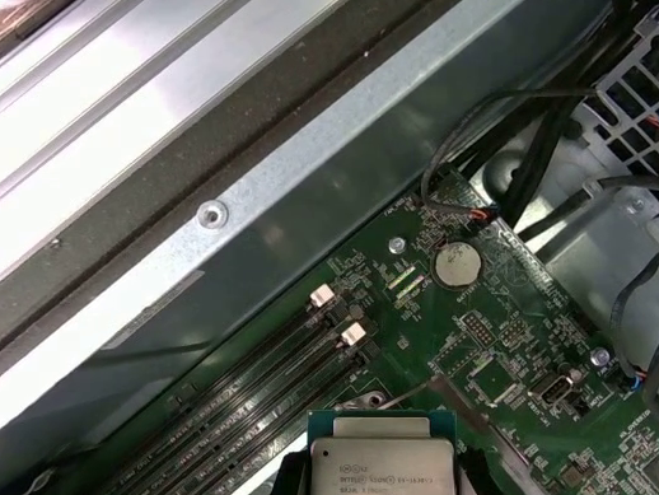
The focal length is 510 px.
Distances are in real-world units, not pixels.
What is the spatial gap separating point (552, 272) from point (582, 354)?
0.040 meters

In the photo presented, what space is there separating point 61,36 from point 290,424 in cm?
23.6

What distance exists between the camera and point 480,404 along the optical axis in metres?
0.216

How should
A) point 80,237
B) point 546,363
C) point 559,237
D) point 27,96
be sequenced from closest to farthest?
point 80,237
point 546,363
point 559,237
point 27,96

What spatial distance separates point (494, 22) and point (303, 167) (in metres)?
0.040

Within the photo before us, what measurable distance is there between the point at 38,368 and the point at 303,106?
5.9 cm

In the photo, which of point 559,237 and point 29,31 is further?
point 29,31

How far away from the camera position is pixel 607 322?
0.746ft

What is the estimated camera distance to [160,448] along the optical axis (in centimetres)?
22.3

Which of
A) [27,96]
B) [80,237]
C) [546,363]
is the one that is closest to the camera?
[80,237]

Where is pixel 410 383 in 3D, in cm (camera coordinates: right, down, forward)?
(3.6, 6.0, 21.9)

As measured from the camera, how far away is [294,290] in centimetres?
22.5

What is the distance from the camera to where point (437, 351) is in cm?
22.0

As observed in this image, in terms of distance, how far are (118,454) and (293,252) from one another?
12.7 centimetres

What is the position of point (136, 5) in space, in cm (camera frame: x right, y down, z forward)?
(-10.4, -13.1, 27.6)

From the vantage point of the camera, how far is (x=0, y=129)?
269 millimetres

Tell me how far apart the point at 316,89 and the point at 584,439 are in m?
0.203

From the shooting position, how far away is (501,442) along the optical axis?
0.213 meters

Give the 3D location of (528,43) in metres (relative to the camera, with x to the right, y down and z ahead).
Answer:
(0.065, -0.067, 0.163)

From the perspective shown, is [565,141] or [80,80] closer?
[565,141]

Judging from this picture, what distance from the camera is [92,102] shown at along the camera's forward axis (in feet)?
0.883

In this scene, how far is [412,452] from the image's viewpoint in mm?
147

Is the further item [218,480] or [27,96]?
[27,96]
